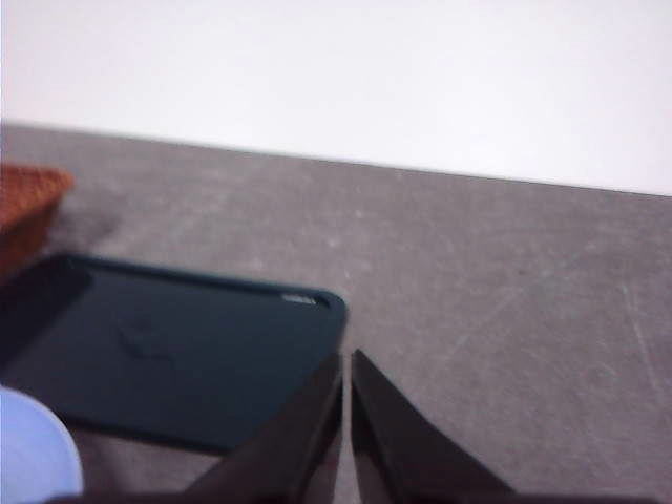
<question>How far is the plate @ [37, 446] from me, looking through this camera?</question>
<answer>0.243 m</answer>
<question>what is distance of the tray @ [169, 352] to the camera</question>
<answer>0.324 m</answer>
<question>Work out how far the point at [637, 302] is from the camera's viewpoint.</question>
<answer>0.424 m</answer>
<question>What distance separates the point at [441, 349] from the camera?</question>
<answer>0.349 m</answer>
